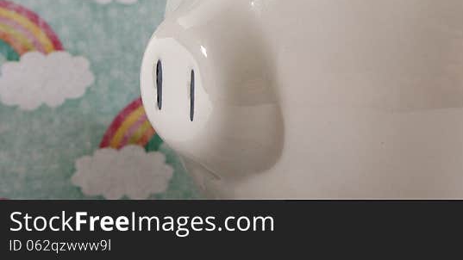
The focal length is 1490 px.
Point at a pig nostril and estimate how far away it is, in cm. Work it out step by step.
Pixel: (191, 94)
Edge pixels: (190, 120), (192, 70)
Span in pixels = sqrt((192 - 190)**2 + (120 - 70)**2) = 50 px
Real span ~ 1.3 cm
Distance = focal length * real span / span in pixels = 1490 * 1.3 / 50 = 38.7 cm
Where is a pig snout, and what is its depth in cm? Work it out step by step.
Pixel: (212, 89)
Edge pixels: (183, 4), (245, 173)
Span in pixels = sqrt((245 - 183)**2 + (173 - 4)**2) = 180 px
Real span ~ 4.7 cm
Distance = focal length * real span / span in pixels = 1490 * 4.7 / 180 = 38.9 cm
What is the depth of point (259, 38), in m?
0.389
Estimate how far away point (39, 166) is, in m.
0.552
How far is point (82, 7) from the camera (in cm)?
55.3
